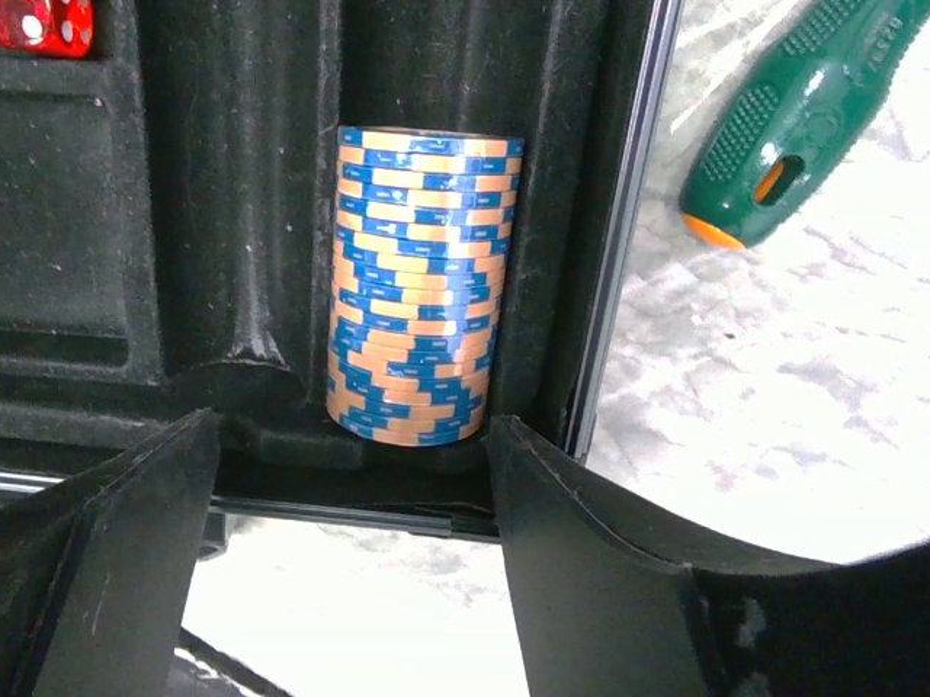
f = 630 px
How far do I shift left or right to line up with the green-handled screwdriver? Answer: From here, 9.4 cm right.
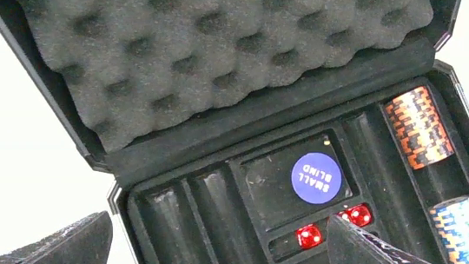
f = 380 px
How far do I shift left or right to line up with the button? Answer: From here, 8.3 cm right.
